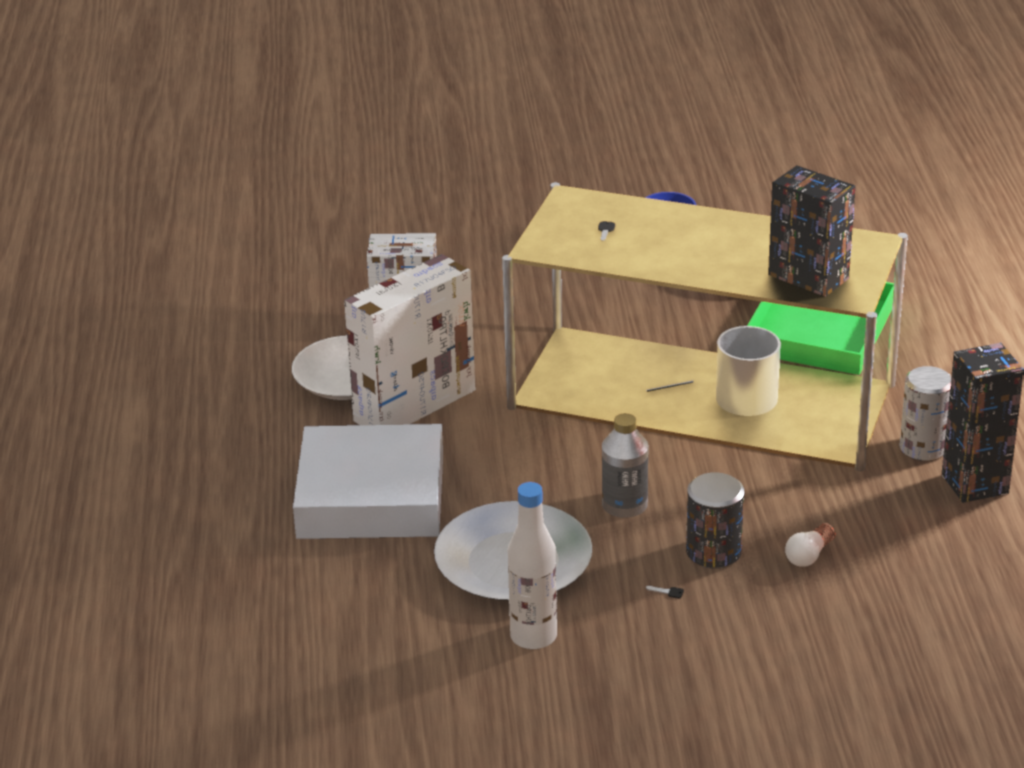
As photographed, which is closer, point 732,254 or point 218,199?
point 732,254

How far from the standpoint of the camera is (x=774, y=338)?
3287mm

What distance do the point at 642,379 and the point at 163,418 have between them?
71.0 centimetres

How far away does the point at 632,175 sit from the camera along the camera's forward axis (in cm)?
390.3

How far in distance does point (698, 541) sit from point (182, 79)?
171.5 centimetres

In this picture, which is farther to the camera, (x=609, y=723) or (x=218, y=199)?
(x=218, y=199)

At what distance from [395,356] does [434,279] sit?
0.124 meters

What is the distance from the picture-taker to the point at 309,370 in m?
3.405

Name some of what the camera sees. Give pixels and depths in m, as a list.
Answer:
- mug (747,370): 3.245 m
- bottle (532,574): 2.819 m

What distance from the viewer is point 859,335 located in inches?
136.39

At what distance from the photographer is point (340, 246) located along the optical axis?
3.729 m

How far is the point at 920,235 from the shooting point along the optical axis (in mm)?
3712

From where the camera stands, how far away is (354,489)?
3085 mm

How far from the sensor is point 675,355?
11.235 ft

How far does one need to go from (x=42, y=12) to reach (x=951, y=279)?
195.7 cm

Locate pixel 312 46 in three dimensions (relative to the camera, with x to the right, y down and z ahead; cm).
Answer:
(-38.3, -64.8, 435.4)

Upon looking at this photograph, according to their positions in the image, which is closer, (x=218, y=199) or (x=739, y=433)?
(x=739, y=433)

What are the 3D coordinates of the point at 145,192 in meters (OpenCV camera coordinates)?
(-0.630, -0.329, 3.896)
